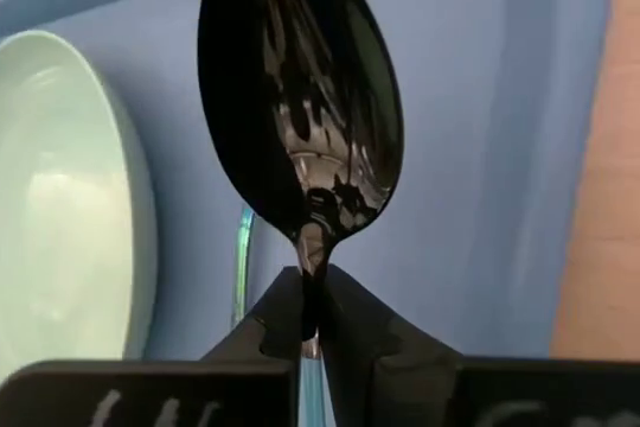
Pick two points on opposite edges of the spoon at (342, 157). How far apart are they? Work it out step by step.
Physical size ~ 4.0 cm
Opposite edges: (234, 185), (402, 143)
Size in the image = sqrt((402 - 234)**2 + (185 - 143)**2) = 173 px
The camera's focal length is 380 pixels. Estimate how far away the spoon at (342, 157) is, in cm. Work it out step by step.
Distance from the camera = focal length * physical size / size in the image = 380 * 4.0 / 173 = 8.8 cm
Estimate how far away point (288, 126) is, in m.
0.088
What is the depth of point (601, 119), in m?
0.095
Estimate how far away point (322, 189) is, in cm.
9.0
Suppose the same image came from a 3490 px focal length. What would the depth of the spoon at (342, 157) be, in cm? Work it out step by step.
Distance from the camera = focal length * physical size / size in the image = 3490 * 4.0 / 173 = 80.7 cm
